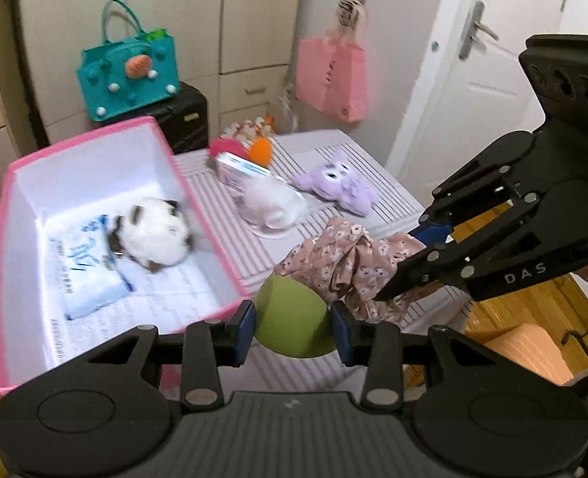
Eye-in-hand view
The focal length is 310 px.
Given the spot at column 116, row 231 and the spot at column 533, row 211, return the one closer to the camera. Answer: The spot at column 533, row 211
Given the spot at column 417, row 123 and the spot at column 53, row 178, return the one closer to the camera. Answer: The spot at column 53, row 178
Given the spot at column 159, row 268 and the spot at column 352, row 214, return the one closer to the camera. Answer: The spot at column 159, row 268
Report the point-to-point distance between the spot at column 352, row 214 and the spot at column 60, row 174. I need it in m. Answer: 0.392 meters
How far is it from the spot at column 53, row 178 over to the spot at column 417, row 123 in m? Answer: 0.969 meters
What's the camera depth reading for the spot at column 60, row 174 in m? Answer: 0.294 meters
